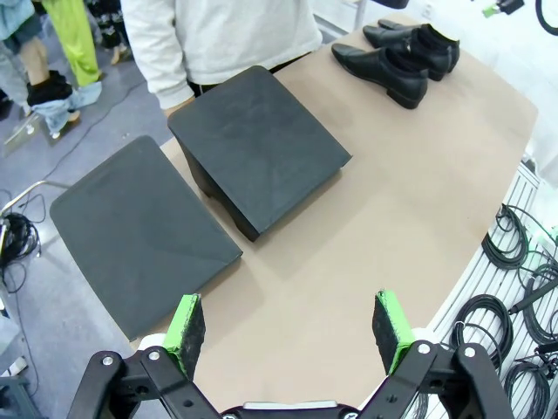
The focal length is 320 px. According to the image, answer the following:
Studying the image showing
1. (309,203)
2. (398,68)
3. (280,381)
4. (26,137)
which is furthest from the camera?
(26,137)

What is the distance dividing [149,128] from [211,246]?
1602mm

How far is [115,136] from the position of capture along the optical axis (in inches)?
68.90

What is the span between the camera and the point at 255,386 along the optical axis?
422mm

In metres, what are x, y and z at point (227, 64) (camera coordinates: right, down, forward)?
(-0.117, -0.335, 0.650)

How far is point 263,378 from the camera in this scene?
0.427 meters

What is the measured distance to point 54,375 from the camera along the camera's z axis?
3.656ft

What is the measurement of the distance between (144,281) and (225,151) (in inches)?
9.27

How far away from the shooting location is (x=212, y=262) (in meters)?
0.441

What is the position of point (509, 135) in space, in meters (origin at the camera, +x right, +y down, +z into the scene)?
(0.604, -0.202, 0.652)

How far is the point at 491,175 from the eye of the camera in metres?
0.594

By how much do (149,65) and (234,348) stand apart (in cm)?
56.8

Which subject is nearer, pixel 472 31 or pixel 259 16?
pixel 259 16

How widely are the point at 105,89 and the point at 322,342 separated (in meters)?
2.300

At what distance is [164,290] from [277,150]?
0.280m

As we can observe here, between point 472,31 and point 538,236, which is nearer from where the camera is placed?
point 538,236

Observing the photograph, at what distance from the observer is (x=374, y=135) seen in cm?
62.9

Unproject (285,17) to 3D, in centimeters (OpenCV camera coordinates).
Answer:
(1.5, -44.9, 62.8)

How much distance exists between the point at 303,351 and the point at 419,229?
29.8 centimetres

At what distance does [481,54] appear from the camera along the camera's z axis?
51.76 inches

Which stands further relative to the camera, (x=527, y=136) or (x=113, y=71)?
(x=113, y=71)

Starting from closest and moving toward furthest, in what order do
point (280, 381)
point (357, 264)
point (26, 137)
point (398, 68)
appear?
1. point (280, 381)
2. point (357, 264)
3. point (398, 68)
4. point (26, 137)

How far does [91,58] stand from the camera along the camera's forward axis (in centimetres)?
185.1
